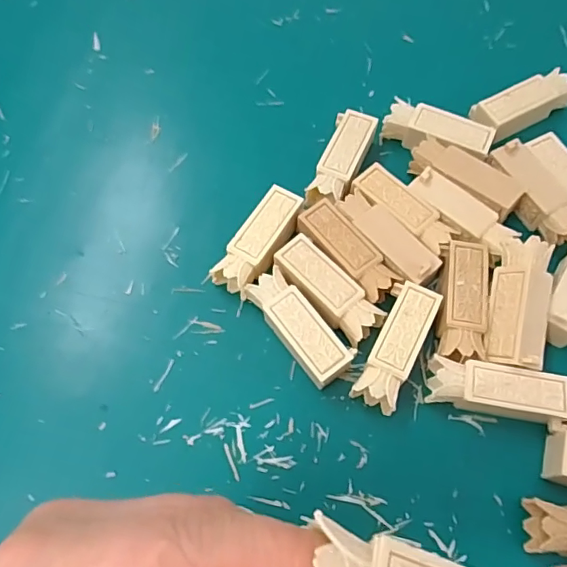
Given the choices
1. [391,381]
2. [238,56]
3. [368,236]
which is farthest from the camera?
[238,56]

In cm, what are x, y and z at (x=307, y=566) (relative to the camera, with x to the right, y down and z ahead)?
(0.5, 6.0, 10.9)

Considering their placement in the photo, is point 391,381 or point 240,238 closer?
point 391,381

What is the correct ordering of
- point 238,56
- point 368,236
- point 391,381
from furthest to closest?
point 238,56
point 368,236
point 391,381

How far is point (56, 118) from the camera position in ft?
1.06

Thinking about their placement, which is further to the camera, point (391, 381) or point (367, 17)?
point (367, 17)

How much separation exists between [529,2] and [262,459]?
13.89 inches

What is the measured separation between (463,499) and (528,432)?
0.04m

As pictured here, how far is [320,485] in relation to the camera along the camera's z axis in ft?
0.77

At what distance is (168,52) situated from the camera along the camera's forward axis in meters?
0.35

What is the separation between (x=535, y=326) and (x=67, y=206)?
0.849 ft

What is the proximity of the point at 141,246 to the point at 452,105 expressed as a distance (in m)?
0.21

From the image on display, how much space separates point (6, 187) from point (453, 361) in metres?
0.27

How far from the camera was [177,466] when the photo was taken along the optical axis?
0.781 ft

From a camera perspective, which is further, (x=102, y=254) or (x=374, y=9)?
(x=374, y=9)

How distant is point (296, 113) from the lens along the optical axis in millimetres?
325

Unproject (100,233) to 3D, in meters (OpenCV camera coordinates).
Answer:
(-0.103, -0.029, 0.291)

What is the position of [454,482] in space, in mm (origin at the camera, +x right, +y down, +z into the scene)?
(78, 91, 235)

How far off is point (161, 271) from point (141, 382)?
61 mm

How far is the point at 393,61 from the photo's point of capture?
0.34 meters

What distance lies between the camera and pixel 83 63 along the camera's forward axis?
345 mm

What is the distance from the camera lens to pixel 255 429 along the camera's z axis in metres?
0.24

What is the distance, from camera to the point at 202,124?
0.32 m
